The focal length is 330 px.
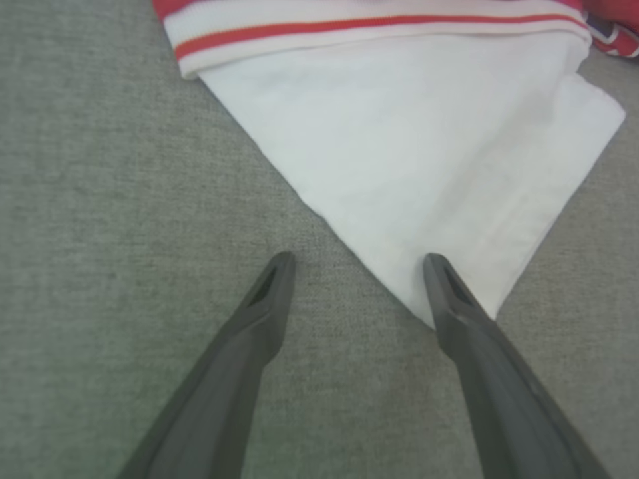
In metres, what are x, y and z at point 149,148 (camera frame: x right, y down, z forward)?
(-0.048, -0.026, 0.097)

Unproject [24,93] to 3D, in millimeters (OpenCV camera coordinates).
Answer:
(-83, -41, 95)

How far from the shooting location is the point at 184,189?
9.6cm

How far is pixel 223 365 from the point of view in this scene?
6.9cm

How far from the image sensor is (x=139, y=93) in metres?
0.10

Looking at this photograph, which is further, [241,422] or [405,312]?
[405,312]

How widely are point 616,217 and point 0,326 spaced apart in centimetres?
21.1

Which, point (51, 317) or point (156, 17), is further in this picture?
point (156, 17)

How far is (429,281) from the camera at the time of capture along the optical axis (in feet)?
0.31

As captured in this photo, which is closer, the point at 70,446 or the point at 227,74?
the point at 70,446

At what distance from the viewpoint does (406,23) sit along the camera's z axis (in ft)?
0.37

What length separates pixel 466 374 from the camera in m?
0.07

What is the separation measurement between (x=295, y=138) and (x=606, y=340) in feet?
0.44

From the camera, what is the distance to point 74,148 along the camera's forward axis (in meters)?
0.09

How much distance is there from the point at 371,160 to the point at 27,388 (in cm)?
11.1

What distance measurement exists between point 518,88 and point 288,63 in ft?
0.28

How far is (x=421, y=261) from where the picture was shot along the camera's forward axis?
10.2cm

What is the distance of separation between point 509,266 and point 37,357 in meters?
0.14

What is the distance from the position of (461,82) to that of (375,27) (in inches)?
1.42

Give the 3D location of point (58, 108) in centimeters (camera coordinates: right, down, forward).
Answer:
(-7.4, -3.7, 9.6)

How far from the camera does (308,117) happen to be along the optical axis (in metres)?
0.10
